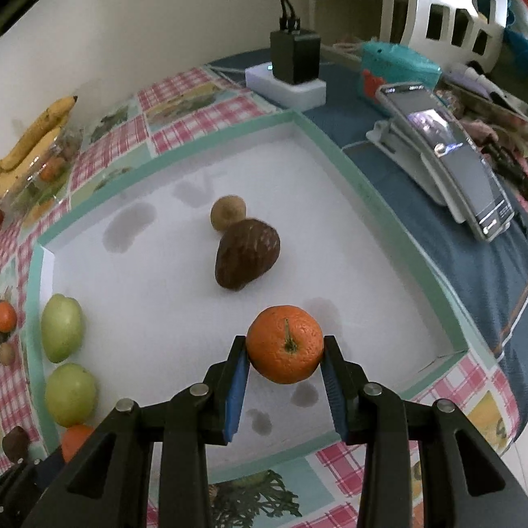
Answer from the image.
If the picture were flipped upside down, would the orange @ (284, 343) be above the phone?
yes
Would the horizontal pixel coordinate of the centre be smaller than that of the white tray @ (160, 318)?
no
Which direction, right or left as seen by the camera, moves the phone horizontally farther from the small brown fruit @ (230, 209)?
right
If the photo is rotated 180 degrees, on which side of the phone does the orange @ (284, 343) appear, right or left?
right
